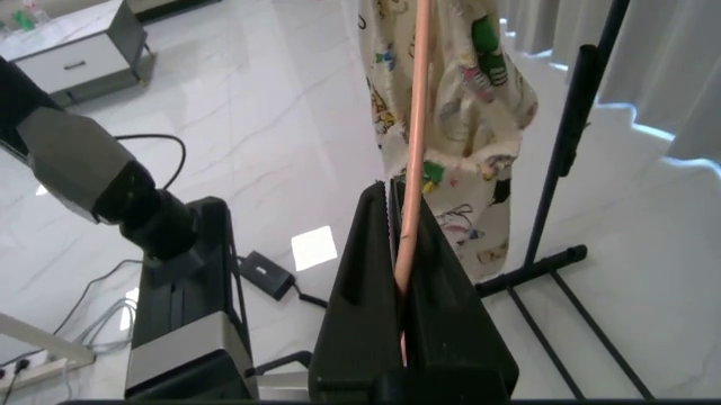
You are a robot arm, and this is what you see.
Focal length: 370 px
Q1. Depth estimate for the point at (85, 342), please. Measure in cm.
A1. 127.6 cm

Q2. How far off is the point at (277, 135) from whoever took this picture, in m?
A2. 1.799 m

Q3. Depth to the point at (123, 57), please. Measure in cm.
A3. 227.8 cm

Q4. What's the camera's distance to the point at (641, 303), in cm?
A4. 101.1 cm

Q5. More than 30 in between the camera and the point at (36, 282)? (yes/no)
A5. Yes

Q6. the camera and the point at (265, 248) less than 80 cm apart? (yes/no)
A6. No

